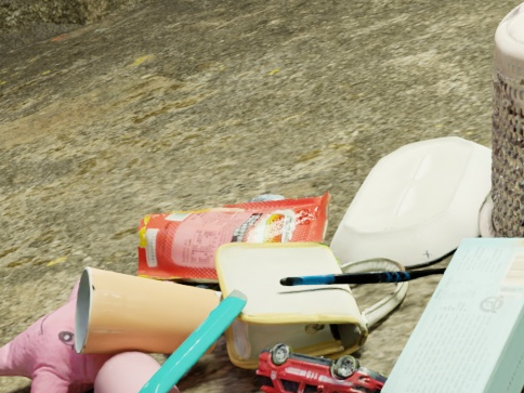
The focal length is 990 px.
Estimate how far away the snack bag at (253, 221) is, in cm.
108.2
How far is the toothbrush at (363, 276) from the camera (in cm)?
88.2
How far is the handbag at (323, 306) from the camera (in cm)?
91.4
